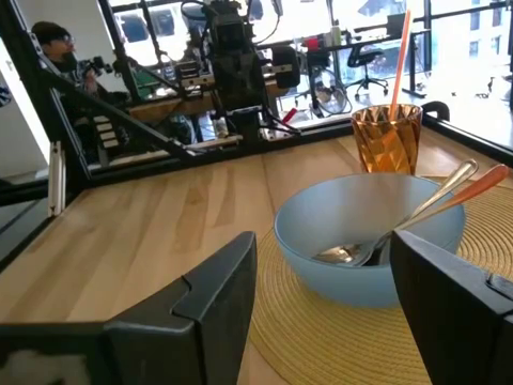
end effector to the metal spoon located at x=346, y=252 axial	224 millimetres.
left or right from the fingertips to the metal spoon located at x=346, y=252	Right.
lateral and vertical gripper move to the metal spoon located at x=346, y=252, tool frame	Right 38 millimetres and down 134 millimetres.
